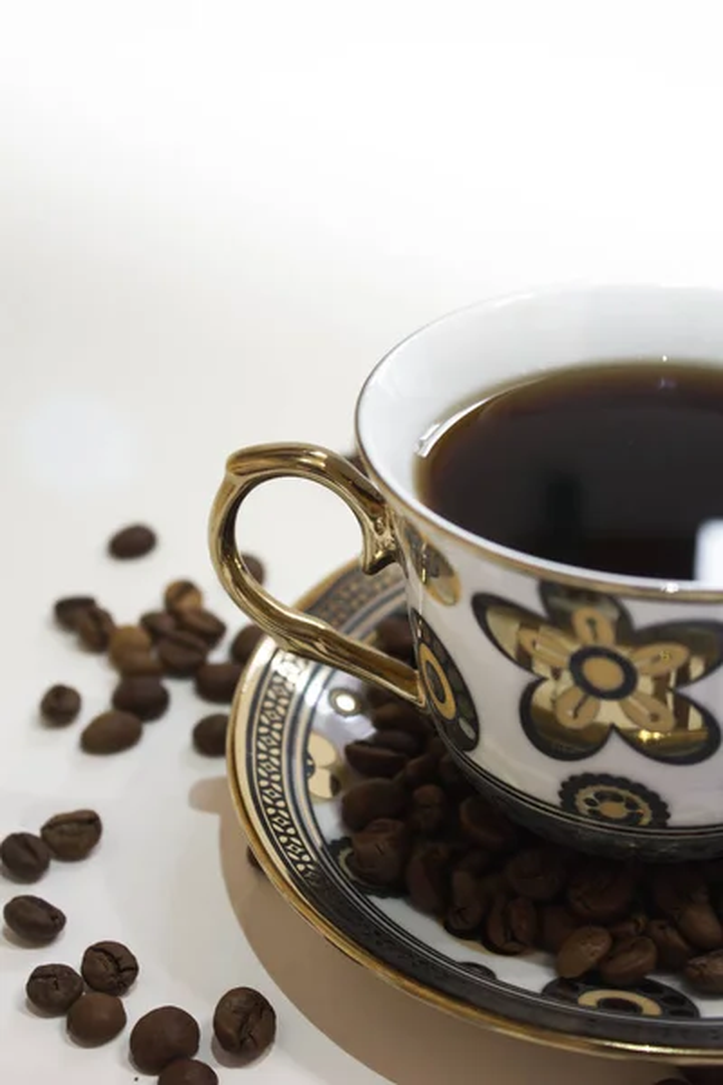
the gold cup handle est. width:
2.7 cm
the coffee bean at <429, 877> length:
1.0 cm
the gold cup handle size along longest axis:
4.7 cm
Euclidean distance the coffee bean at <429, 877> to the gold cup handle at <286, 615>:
4.6 cm
